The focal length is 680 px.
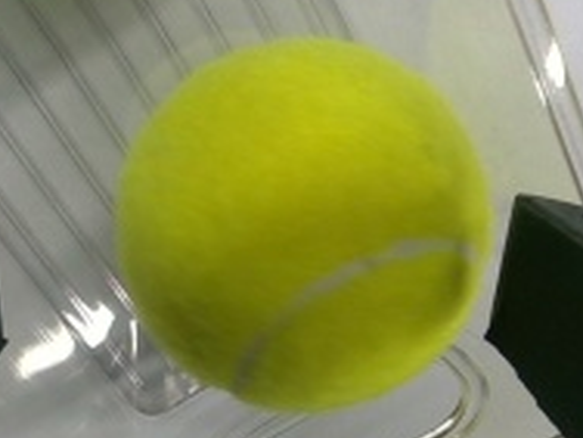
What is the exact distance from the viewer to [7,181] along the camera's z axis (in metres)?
0.147

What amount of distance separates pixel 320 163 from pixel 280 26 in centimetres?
7.6

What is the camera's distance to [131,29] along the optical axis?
0.149m

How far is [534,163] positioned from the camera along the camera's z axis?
0.556 ft

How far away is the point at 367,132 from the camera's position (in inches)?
3.51

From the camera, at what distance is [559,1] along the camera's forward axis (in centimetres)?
17.2

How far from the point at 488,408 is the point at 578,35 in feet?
0.303

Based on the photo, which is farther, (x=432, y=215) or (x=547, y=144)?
(x=547, y=144)

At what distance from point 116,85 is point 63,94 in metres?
0.012

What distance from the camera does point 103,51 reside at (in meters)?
0.148

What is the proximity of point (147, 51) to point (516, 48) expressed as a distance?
86 millimetres

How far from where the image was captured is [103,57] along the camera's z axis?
0.486ft

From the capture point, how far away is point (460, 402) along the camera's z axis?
16.6 cm

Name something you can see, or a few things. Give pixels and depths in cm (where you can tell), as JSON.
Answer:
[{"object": "clear plastic tray", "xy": [26, 76]}, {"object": "yellow tennis ball", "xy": [305, 222], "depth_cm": 8.5}]

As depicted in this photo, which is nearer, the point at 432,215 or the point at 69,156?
the point at 432,215

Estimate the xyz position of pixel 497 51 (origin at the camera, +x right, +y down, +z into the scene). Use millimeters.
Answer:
(47, -39, 167)

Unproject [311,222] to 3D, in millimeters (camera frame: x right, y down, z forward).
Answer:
(2, 1, 85)
